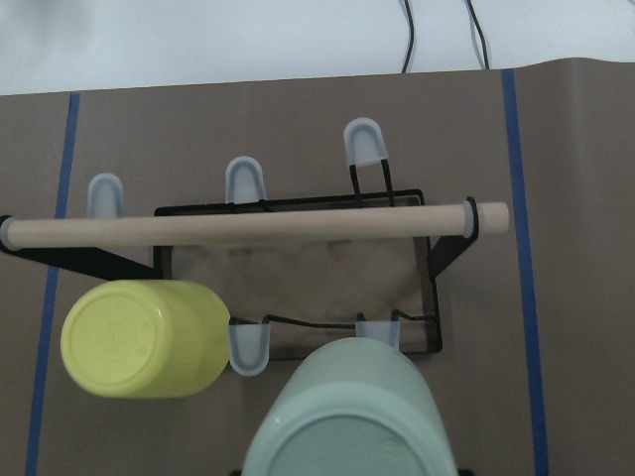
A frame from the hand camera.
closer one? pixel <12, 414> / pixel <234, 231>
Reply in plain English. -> Closer: pixel <234, 231>
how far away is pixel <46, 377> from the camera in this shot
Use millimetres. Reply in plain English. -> I'd estimate 393 millimetres.
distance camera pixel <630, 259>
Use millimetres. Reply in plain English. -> Looks like 362 millimetres.
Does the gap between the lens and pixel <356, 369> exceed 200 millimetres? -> no
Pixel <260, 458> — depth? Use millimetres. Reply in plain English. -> Approximately 120 millimetres.
